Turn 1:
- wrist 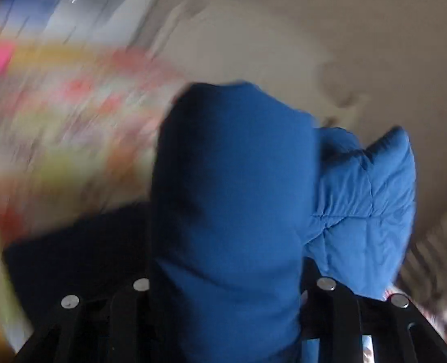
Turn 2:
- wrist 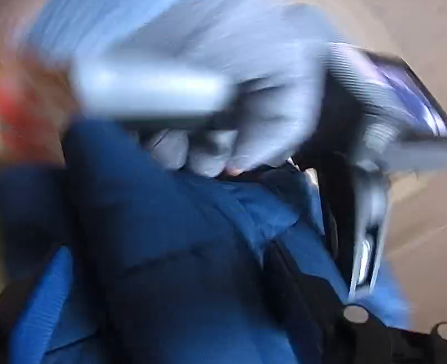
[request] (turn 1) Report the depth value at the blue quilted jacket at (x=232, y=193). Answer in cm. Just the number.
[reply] 7.3
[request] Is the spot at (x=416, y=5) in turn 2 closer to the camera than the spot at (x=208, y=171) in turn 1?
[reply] nope
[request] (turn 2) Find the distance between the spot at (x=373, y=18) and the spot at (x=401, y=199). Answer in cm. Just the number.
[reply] 74.8
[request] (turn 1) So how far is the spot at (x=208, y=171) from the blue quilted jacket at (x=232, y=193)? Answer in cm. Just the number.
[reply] 0.9
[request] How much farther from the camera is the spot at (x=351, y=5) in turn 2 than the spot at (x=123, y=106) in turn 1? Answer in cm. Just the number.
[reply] 92.6
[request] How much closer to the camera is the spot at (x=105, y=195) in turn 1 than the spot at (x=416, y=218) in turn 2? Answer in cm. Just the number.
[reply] 89.0
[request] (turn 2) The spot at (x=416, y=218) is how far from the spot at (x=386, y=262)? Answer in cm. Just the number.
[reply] 19.4
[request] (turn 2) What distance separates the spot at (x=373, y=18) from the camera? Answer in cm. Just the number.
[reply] 125.8
